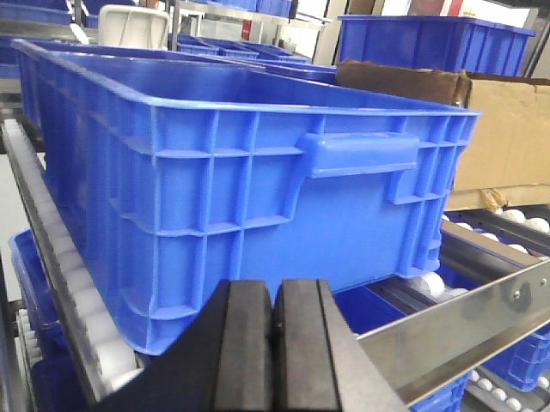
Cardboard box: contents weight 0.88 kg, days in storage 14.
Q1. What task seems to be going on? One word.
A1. Picking

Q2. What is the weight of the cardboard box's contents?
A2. The cardboard box's contents weigh 0.88 kg.

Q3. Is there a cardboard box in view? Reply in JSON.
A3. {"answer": "yes"}

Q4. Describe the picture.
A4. A dark two-fingered gripper points toward a large blue plastic bin on a roller rack, with a cardboard box and more blue bins behind it.

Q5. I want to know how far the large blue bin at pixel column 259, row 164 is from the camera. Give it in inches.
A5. 10.8in

